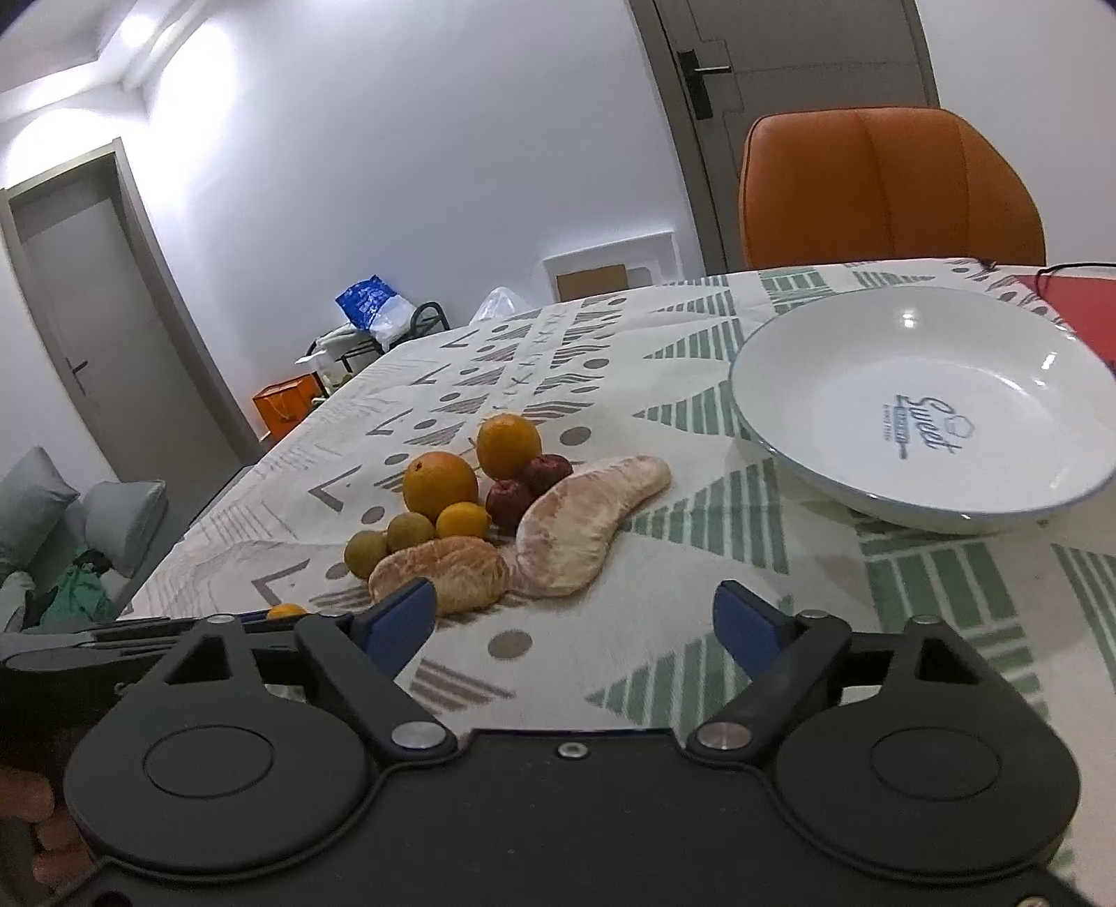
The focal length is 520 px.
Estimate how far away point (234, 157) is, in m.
1.674
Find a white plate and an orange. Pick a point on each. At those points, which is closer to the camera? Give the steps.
White plate: pixel (935, 407), depth ≈ 22.2 cm
Orange: pixel (509, 442), depth ≈ 27.5 cm
Depths: 22.2 < 27.5
Answer: white plate
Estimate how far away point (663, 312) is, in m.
0.418
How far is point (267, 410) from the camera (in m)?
2.345
